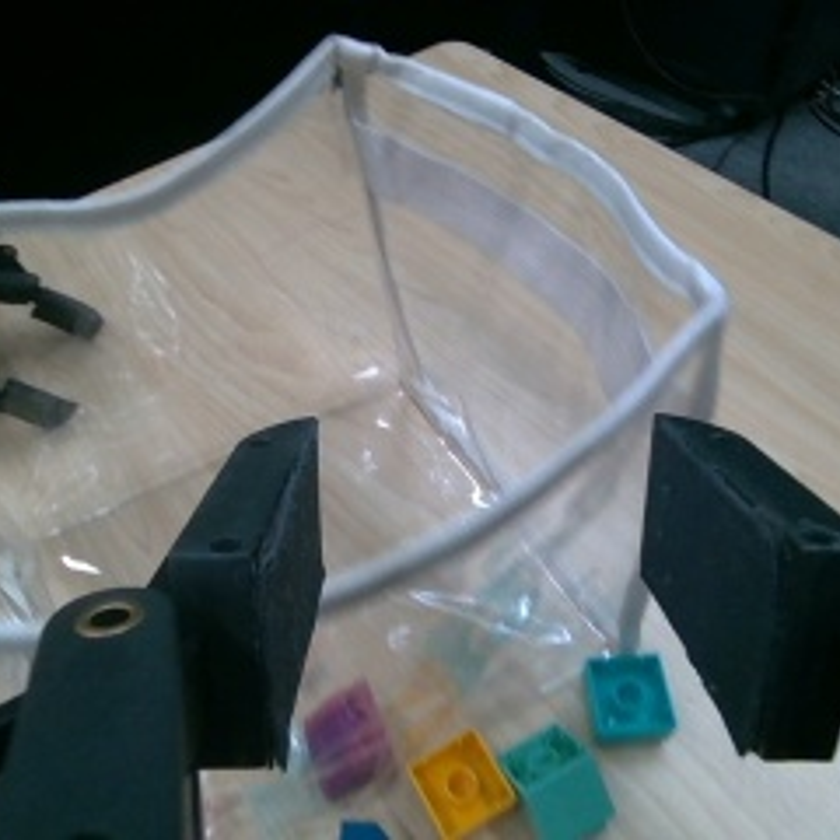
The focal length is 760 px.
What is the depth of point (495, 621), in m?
0.356
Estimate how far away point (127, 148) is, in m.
1.433
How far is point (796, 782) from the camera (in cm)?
30.8
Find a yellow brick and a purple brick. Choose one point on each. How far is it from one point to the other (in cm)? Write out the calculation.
Yellow brick: pixel (463, 782), depth ≈ 29.8 cm
Purple brick: pixel (348, 736), depth ≈ 29.7 cm
Offset across the image ≈ 4.9 cm
Depth offset = 29.8 - 29.7 = 0.1 cm
Distance = √(offset across the image² + depth offset²) = √(4.9² + 0.1²) = 4.9 cm
